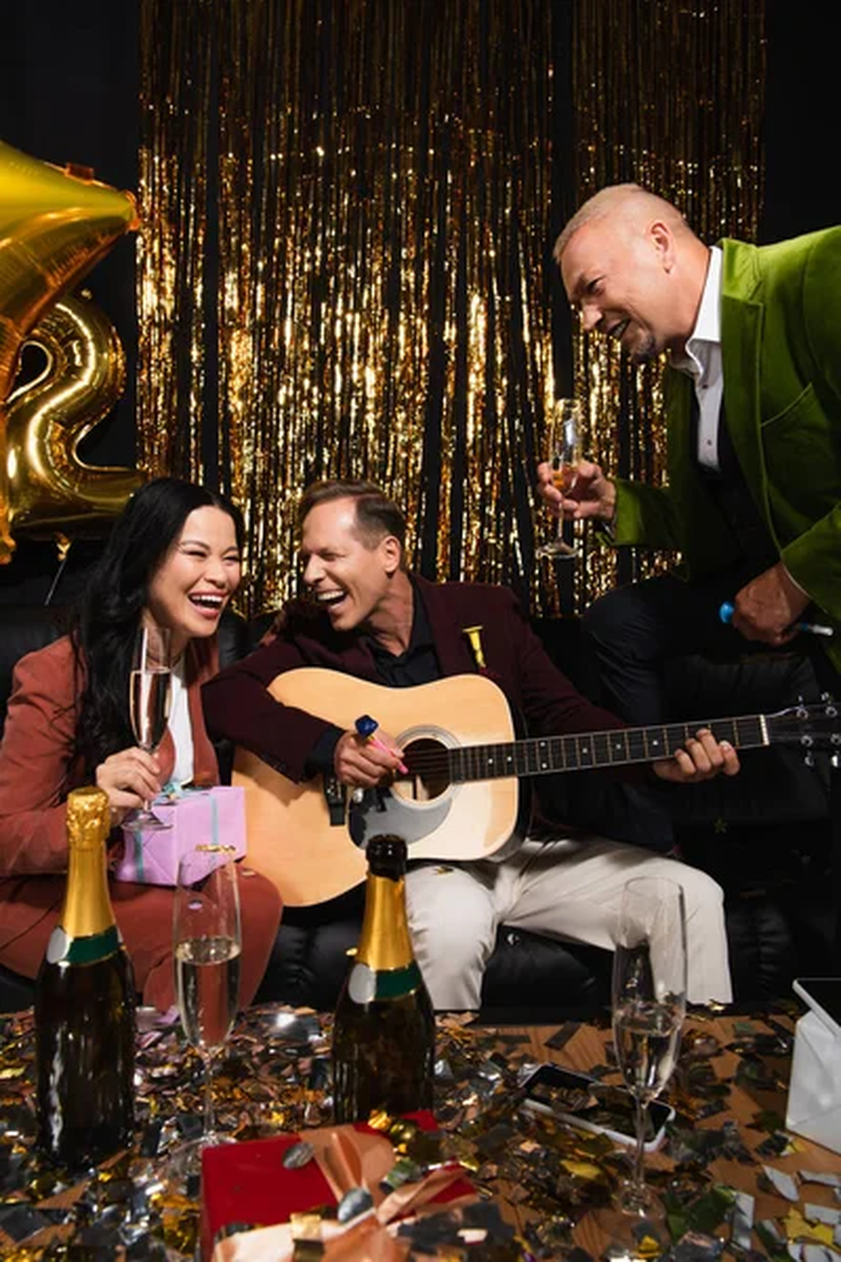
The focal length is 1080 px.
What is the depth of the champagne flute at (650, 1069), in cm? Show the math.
Edges: (657, 889), (655, 1215)
Physical size ≈ 29.1 cm
Size in the image = √((657 - 655)² + (1215 - 889)²) = 326 px
Distance from the camera = focal length × physical size / size in the image = 1080 × 29.1 / 326 = 96.4 cm
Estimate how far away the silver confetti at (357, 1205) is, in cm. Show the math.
Edges: (337, 1205), (374, 1205)
Physical size ≈ 2.7 cm
Size in the image = 374 - 337 = 37 px
Distance from the camera = focal length × physical size / size in the image = 1080 × 2.7 / 37 = 78.8 cm
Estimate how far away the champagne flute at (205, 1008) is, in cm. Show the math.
Edges: (195, 849), (193, 1169)
Physical size ≈ 30.1 cm
Size in the image = √((195 - 193)² + (1169 - 849)²) = 320 px
Distance from the camera = focal length × physical size / size in the image = 1080 × 30.1 / 320 = 101.6 cm
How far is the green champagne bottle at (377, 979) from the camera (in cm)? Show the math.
Edges: (383, 836), (383, 1113)
Physical size ≈ 27.3 cm
Size in the image = 1113 - 836 = 277 px
Distance from the camera = focal length × physical size / size in the image = 1080 × 27.3 / 277 = 106.4 cm
